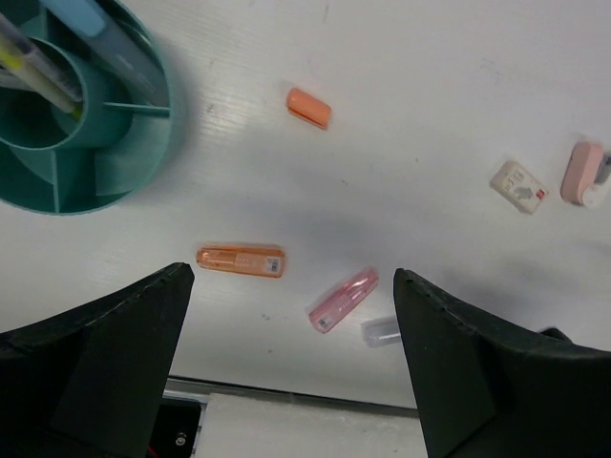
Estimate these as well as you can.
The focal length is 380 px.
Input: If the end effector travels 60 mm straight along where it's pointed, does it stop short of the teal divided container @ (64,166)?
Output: Yes
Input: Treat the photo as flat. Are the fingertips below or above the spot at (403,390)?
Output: Above
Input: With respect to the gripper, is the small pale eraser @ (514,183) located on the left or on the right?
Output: Right
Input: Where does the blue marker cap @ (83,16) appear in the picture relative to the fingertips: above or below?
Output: Above
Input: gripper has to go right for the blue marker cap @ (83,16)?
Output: No
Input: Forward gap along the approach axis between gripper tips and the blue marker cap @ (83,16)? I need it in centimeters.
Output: 15.6 cm
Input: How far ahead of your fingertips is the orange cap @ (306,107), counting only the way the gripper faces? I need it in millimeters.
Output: 214 mm
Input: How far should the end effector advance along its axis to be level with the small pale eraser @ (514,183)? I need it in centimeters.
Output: 20.2 cm
